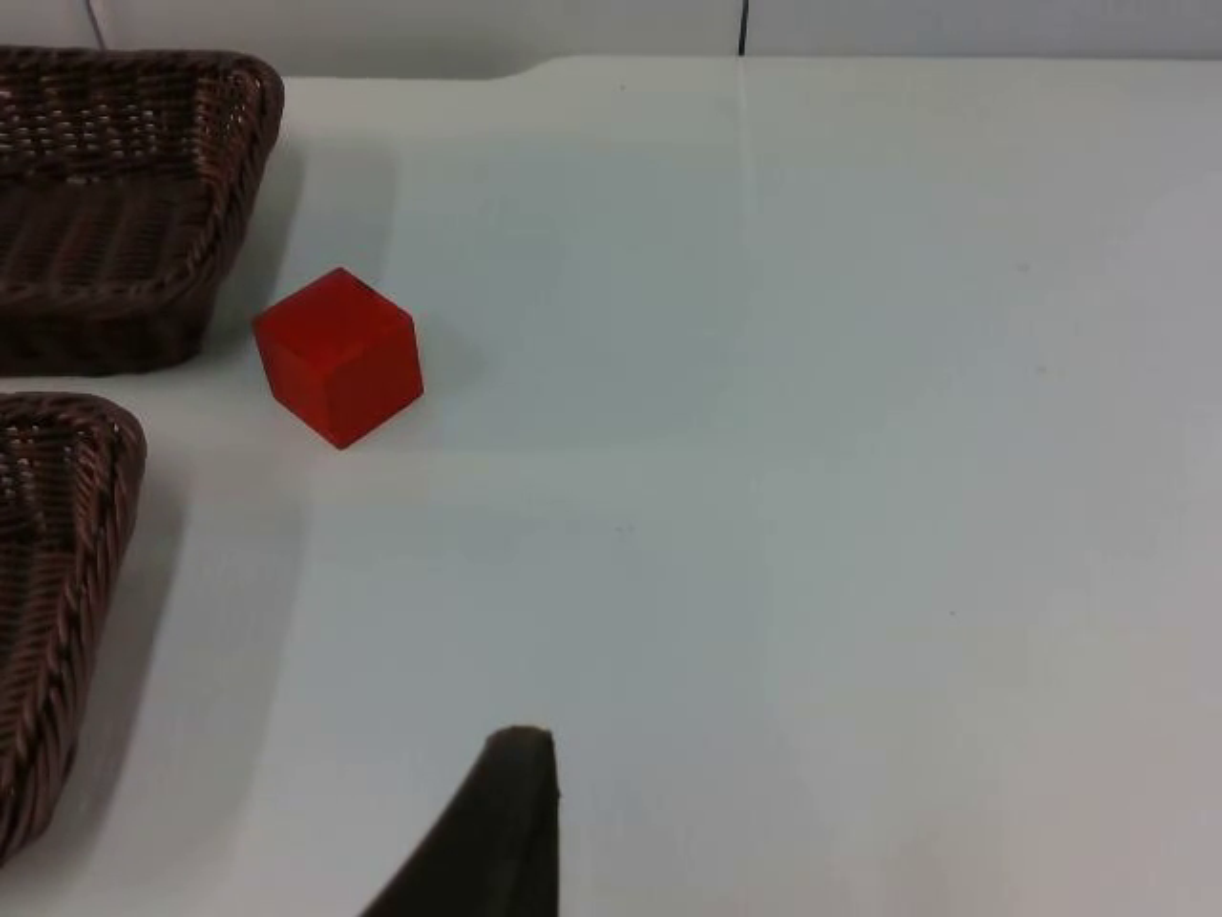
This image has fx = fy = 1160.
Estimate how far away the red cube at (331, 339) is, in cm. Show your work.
Actual size: about 6.6 cm
Edge pixels: (299, 291), (385, 420)
Size in the image = sqrt((385 - 299)^2 + (420 - 291)^2) = 155 px
Distance from the camera = focal length * actual size / size in the image = 1160 * 6.6 / 155 = 49.4 cm
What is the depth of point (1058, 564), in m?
0.477
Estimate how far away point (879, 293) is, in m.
0.585
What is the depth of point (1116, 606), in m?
0.464
